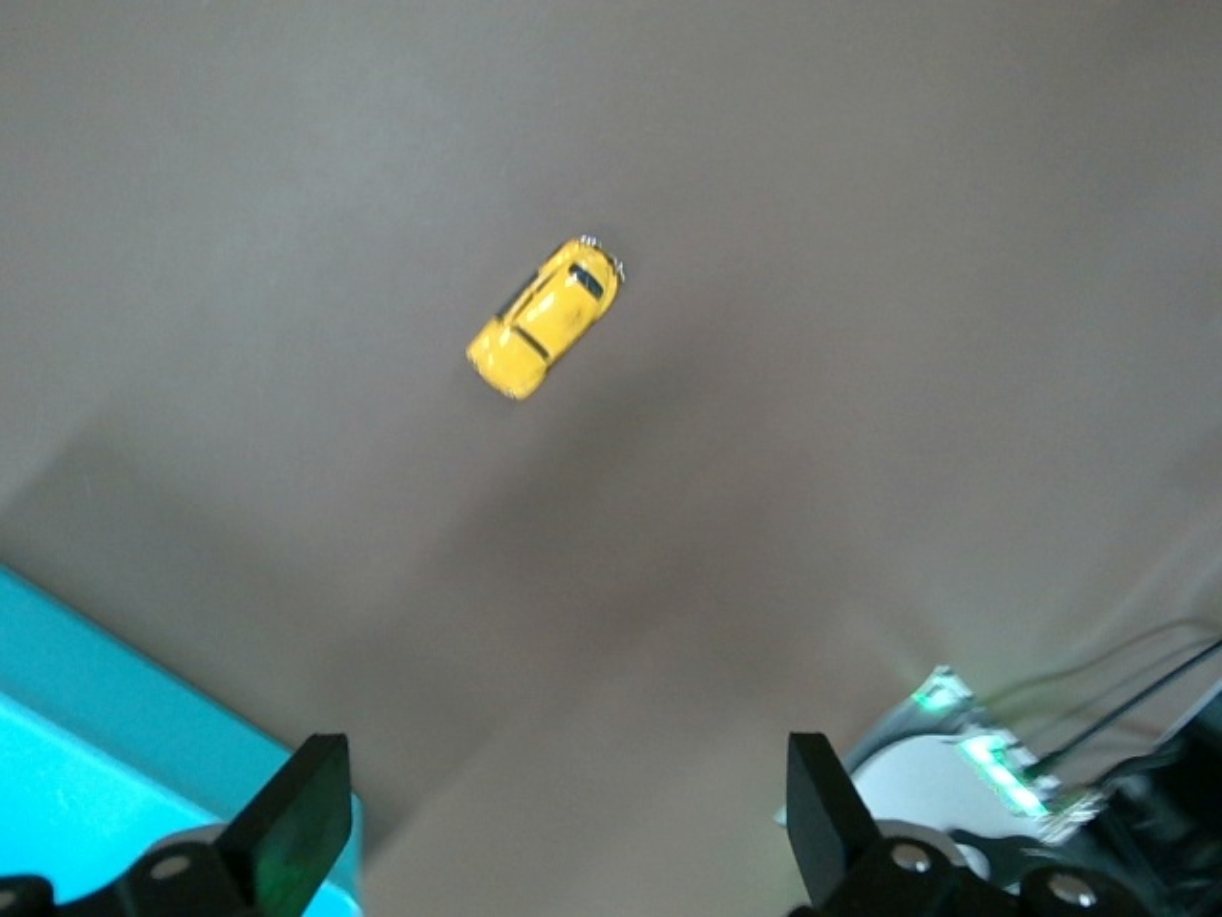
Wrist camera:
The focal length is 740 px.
Question: Could you tell me the width of the car? Answer in inches. Reply in plain English.
Answer: Probably around 1.7 inches.

Question: How long is the car physically? Answer in inches. Reply in plain English.
Answer: close to 4.2 inches

Question: Depth to the car, please. Answer in inches. Reply in plain English.
Answer: Close to 17.2 inches.

